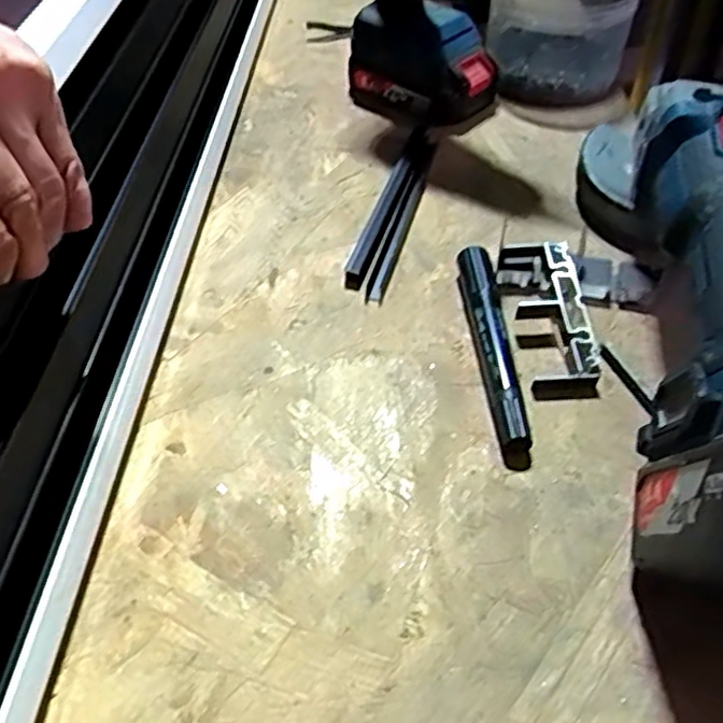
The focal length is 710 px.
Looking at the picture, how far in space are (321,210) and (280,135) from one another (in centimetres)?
11.8

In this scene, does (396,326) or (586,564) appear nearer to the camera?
(586,564)

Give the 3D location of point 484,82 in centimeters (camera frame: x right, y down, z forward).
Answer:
(9.7, -22.1, 56.4)

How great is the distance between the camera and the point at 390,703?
272 millimetres

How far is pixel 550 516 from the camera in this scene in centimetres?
32.5

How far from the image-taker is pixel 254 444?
0.355 meters

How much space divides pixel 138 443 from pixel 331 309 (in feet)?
0.445

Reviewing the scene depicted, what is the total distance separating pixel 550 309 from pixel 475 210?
0.116 metres

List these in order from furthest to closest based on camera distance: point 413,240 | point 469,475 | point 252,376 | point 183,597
1. point 413,240
2. point 252,376
3. point 469,475
4. point 183,597

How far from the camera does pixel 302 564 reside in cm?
31.2

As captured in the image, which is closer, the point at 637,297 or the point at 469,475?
the point at 469,475

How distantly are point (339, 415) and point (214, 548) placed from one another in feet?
0.300

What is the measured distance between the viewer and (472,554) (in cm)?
31.2

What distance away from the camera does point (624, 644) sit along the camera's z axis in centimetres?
28.7

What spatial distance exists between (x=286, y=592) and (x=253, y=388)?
11.7cm

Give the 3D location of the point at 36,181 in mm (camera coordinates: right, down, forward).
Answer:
(-126, -70, 276)

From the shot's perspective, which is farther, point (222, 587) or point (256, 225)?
point (256, 225)

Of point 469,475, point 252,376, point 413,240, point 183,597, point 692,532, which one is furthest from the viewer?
point 413,240

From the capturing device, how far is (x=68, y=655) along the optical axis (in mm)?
284

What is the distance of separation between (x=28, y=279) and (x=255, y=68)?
1.381 ft

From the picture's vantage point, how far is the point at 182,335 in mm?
410

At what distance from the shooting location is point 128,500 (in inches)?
13.12

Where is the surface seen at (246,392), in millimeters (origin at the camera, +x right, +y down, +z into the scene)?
(-61, 16, 379)
